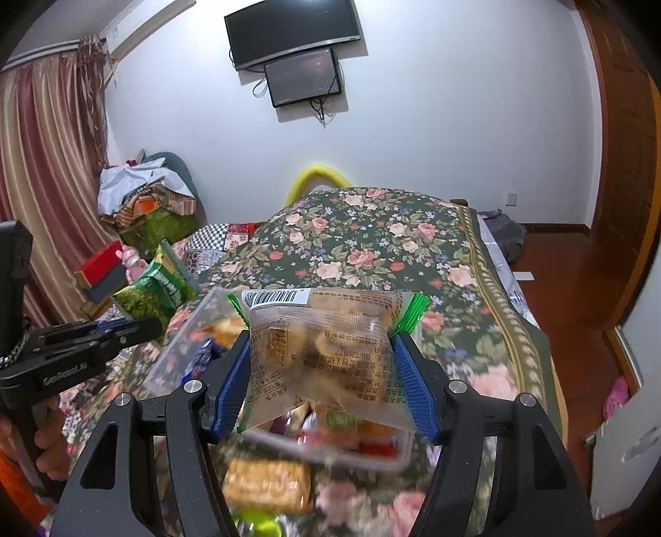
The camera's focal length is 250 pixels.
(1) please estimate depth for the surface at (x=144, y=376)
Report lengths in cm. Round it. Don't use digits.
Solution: thirty centimetres
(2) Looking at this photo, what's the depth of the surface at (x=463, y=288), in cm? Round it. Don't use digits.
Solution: forty centimetres
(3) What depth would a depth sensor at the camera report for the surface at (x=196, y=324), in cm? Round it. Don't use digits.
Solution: twenty-eight centimetres
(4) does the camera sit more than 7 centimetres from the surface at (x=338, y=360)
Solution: yes
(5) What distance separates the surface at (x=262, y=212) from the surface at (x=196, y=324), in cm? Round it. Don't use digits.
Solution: one hundred fifty-one centimetres
